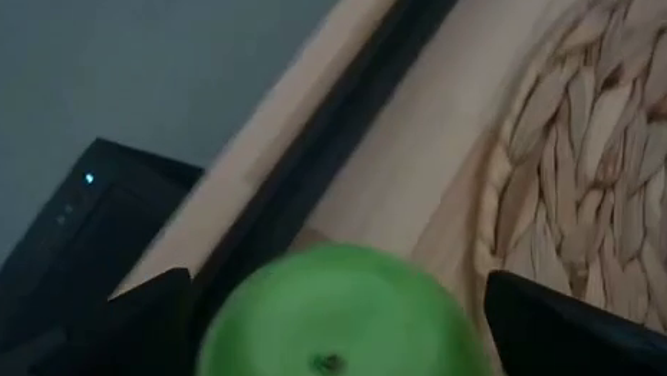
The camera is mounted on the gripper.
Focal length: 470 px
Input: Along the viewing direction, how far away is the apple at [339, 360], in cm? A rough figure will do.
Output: 8 centimetres
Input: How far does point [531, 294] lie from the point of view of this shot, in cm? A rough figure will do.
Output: 9 centimetres
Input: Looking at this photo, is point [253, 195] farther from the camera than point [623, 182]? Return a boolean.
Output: false
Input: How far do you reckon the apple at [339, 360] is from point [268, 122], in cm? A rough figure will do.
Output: 11 centimetres
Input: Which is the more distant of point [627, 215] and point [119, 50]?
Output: point [119, 50]
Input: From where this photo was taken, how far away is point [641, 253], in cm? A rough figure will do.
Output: 18 centimetres
